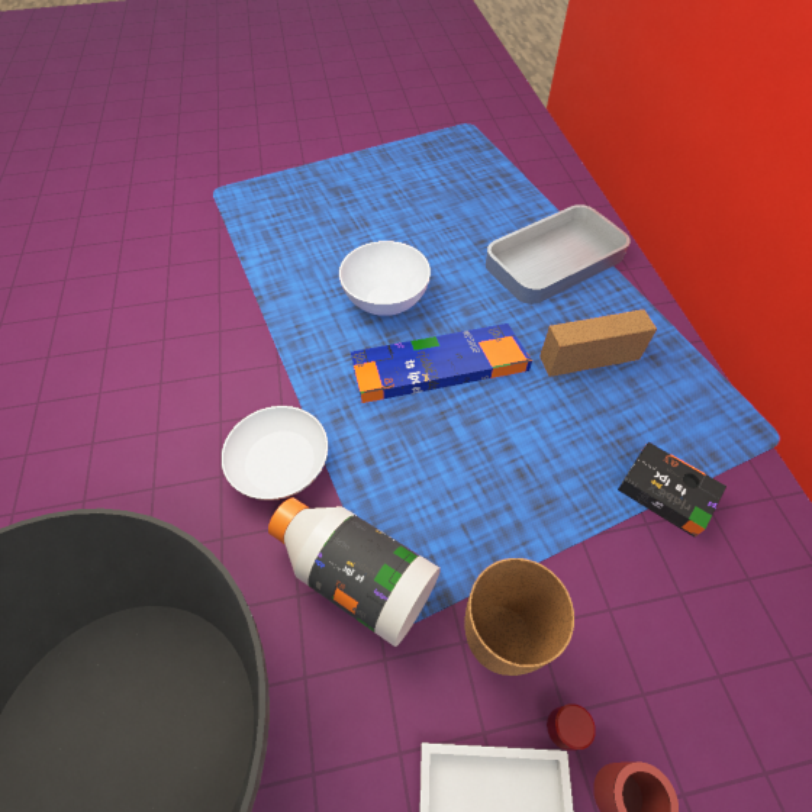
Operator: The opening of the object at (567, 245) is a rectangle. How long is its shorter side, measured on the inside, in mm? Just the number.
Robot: 75
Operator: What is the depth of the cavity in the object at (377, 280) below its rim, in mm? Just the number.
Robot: 37
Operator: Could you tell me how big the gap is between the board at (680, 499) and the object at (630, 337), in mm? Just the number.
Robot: 89
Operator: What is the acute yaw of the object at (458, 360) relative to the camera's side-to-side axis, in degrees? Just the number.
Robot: 13
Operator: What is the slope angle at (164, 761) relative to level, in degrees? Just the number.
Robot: 0
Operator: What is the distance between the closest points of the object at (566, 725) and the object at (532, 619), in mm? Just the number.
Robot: 26
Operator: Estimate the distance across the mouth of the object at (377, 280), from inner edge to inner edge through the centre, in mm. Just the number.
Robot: 83
